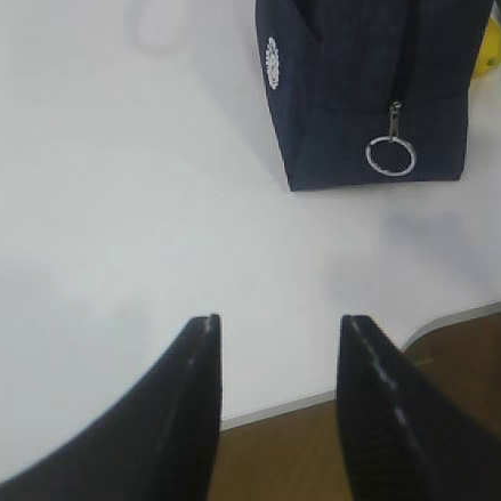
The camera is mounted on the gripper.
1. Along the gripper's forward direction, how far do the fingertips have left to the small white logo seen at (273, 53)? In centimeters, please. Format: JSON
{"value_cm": 31.1}
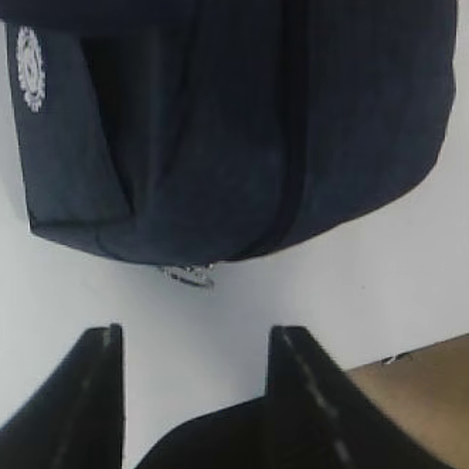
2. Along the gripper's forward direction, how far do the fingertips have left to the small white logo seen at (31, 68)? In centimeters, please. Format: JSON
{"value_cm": 20.8}
